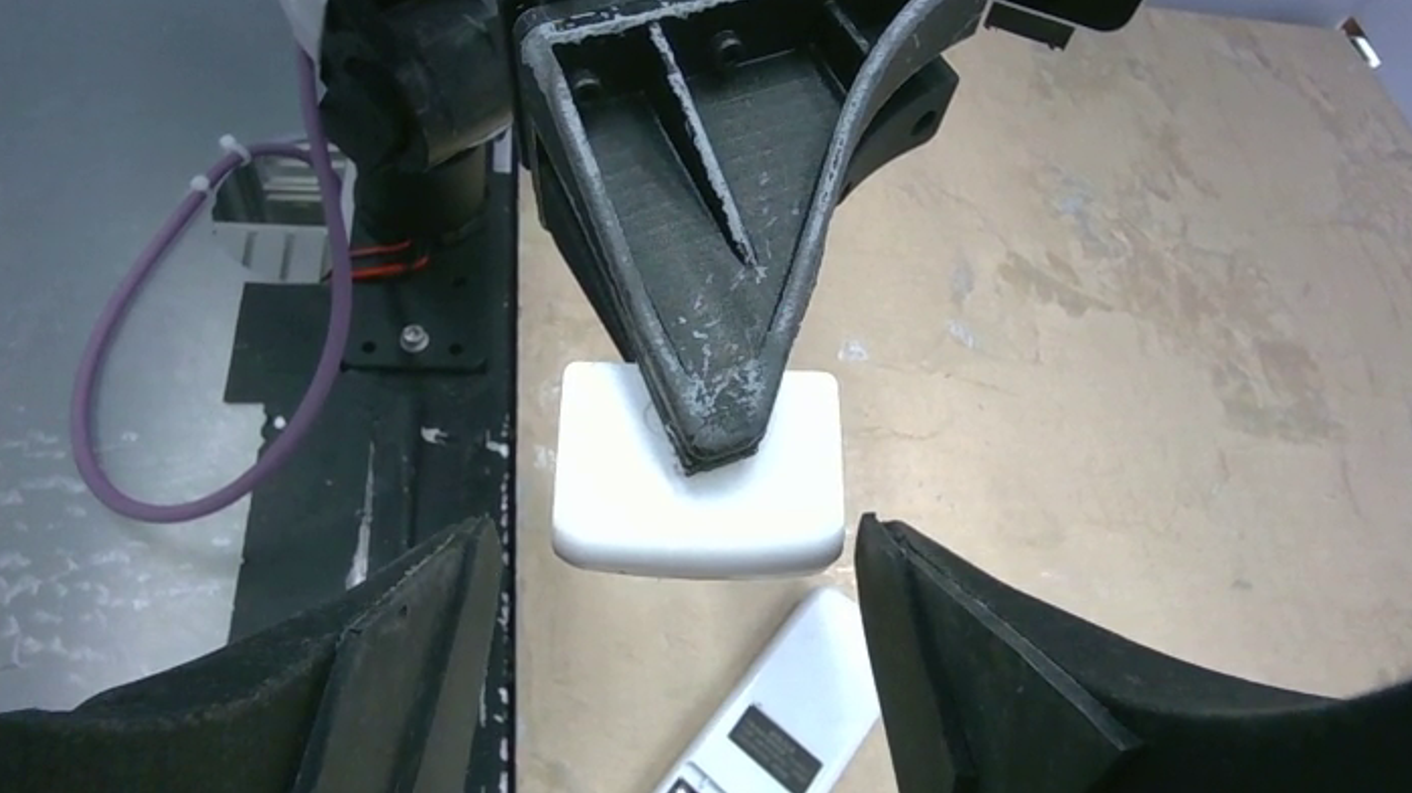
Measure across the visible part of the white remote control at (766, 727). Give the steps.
Real size ≈ 5.2 cm
Edge pixels: (729, 698), (834, 781)
Apparent size = √((834 - 729)² + (781 - 698)²) = 134 px
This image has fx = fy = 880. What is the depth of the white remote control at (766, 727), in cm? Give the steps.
Distance from the camera = focal length · real size / apparent size = 880 · 5.2 / 134 = 34.1 cm
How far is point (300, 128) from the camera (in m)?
0.478
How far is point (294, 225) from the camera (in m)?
0.445
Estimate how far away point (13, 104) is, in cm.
45.1
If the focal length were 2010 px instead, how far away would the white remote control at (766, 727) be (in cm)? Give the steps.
Distance from the camera = focal length · real size / apparent size = 2010 · 5.2 / 134 = 78.0 cm
